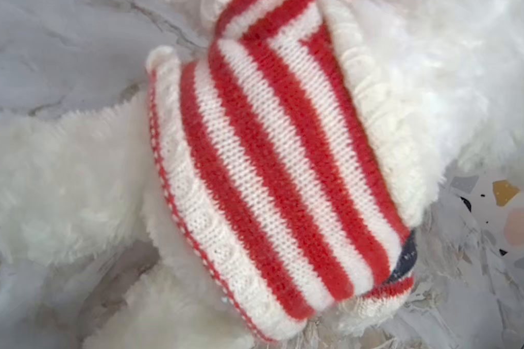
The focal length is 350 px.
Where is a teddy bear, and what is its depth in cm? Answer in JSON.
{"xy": [272, 160], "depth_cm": 11.6}
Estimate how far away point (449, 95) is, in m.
0.125
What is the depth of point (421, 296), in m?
0.391
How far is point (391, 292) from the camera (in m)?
0.154
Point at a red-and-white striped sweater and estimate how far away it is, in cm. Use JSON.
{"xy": [289, 222], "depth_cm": 11.8}
